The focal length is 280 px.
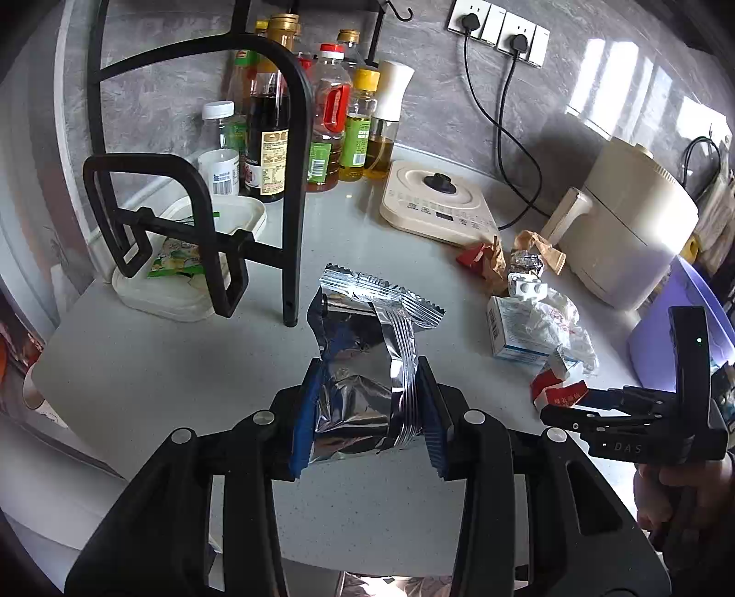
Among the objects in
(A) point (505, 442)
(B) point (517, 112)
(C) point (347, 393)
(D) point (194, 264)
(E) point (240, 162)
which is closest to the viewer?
(A) point (505, 442)

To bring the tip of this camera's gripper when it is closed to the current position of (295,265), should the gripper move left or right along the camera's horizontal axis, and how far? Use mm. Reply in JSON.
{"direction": "left", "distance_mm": 45}

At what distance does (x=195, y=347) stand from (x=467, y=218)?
0.36 meters

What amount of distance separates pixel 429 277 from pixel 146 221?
280 mm

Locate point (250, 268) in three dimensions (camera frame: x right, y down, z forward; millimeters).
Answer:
(-112, -25, 256)

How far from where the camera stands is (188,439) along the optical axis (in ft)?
0.20

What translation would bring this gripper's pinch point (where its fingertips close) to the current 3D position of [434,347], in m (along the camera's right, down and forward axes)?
(0.059, 0.011, 0.107)

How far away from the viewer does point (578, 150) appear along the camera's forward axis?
390mm

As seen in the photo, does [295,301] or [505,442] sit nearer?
[505,442]

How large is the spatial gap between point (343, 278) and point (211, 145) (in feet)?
0.93

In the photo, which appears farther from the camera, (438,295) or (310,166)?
(310,166)

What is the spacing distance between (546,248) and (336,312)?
31.6 centimetres

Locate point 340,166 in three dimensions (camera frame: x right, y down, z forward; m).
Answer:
(-0.042, -0.202, 0.413)

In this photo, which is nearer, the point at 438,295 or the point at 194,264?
the point at 194,264

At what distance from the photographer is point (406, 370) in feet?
0.35

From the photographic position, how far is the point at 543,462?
55mm

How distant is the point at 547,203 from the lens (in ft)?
1.59

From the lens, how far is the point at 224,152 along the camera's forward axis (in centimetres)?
28.3

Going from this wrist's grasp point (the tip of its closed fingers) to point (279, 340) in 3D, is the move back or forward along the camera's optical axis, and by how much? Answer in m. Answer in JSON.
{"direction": "forward", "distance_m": 0.082}

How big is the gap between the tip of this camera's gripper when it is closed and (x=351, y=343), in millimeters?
23

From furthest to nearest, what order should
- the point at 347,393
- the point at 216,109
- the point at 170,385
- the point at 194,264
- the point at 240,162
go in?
1. the point at 240,162
2. the point at 216,109
3. the point at 194,264
4. the point at 170,385
5. the point at 347,393

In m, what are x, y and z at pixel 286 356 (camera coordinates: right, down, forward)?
(-0.061, 0.047, 0.204)

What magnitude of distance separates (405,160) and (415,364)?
0.46 metres

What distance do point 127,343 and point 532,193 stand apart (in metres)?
0.67

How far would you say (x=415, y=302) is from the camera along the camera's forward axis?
0.447 feet

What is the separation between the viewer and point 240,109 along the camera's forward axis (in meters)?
0.27

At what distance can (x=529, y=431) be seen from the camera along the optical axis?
0.19 m
